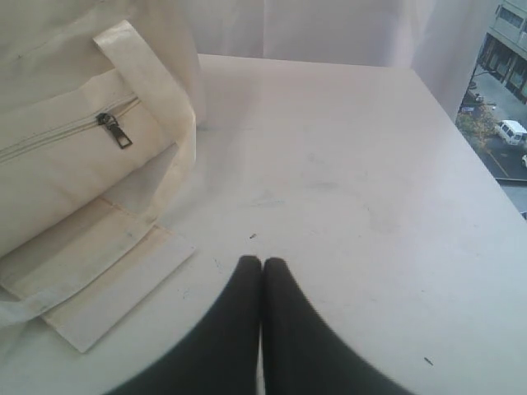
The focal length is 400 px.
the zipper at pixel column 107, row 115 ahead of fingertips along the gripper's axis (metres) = 0.235
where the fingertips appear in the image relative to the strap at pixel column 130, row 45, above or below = below
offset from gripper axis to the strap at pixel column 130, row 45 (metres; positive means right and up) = [-0.099, 0.059]
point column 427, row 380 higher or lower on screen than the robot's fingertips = lower
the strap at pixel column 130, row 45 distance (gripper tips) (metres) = 0.259
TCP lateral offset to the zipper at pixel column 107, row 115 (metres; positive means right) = -0.126
